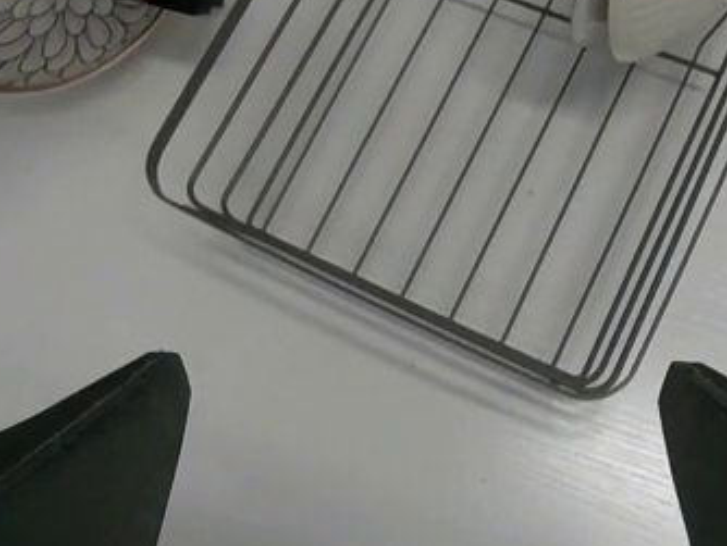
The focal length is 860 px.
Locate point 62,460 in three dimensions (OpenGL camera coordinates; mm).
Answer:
(-35, -22, -103)

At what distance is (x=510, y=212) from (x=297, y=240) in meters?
0.13

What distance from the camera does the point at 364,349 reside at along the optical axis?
19.06 inches

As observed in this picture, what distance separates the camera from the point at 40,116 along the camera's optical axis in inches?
22.33

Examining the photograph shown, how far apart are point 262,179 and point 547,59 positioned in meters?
0.19

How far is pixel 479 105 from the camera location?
0.51 meters

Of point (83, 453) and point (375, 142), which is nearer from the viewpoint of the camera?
point (83, 453)

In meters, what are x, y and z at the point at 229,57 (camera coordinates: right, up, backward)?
(-0.084, 0.137, -0.550)

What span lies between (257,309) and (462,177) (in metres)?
0.14

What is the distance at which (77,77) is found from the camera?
55.3 cm

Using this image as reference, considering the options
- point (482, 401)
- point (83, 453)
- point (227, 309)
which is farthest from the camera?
point (227, 309)

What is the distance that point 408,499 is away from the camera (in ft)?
1.50

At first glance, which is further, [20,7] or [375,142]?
[20,7]

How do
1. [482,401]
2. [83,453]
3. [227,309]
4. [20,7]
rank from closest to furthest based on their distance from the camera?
[83,453] < [482,401] < [227,309] < [20,7]

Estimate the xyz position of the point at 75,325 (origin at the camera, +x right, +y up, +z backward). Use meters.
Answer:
(-0.171, -0.031, -0.525)

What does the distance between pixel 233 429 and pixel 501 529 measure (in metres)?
0.16

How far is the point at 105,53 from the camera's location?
56.2cm

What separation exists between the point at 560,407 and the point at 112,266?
0.28 meters

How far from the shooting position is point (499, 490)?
0.45 metres

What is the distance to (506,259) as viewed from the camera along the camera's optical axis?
1.573 feet

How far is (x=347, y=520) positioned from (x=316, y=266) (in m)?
0.14

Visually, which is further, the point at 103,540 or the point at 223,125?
the point at 223,125

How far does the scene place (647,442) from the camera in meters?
0.44
